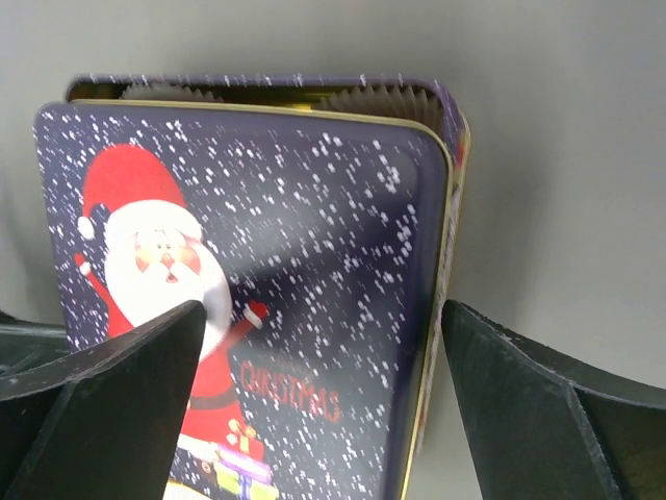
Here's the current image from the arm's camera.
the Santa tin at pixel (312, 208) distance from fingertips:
4.2 centimeters
